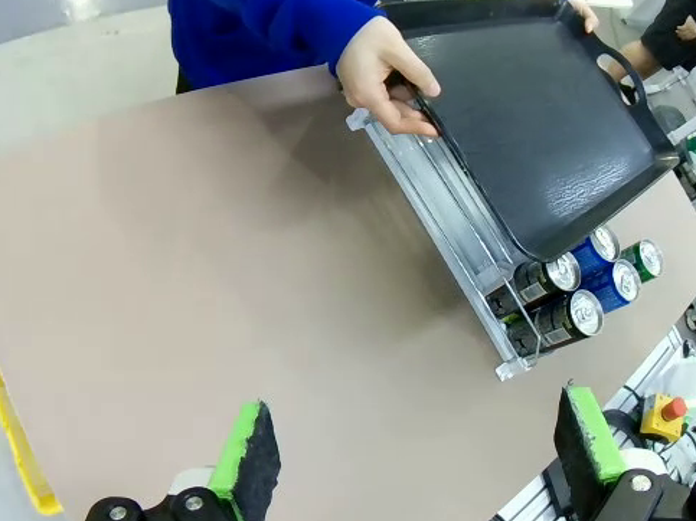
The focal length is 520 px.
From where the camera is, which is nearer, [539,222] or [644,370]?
[539,222]

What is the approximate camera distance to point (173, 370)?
1.524 ft

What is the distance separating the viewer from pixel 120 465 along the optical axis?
413 millimetres

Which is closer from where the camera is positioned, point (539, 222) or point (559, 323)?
point (539, 222)

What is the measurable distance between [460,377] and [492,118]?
0.951 feet

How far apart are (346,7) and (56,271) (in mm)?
368

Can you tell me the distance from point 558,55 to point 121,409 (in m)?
0.650

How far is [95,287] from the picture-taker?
46.3 cm

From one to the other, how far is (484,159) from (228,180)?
273 millimetres

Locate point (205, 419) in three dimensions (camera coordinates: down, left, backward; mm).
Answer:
(147, 134, -459)

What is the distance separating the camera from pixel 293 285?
1.782 feet

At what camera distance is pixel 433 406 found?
55.1 centimetres

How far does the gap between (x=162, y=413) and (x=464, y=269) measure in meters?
0.382

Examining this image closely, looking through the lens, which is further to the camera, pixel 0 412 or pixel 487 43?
pixel 0 412

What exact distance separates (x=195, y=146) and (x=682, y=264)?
2.854 ft

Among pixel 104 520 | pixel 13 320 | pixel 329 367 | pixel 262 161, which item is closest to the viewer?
pixel 104 520

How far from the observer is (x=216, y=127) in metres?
0.575

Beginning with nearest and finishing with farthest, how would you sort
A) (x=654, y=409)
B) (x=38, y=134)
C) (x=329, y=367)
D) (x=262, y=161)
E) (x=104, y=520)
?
1. (x=104, y=520)
2. (x=329, y=367)
3. (x=262, y=161)
4. (x=654, y=409)
5. (x=38, y=134)

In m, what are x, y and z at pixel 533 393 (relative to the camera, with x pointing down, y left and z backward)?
(0.167, -0.231, -0.609)

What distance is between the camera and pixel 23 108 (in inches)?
54.25

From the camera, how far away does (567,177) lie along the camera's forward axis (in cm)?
51.8

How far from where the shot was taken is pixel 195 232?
0.522 metres

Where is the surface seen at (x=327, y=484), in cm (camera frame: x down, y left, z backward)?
(21.8, 2.2, -47.7)
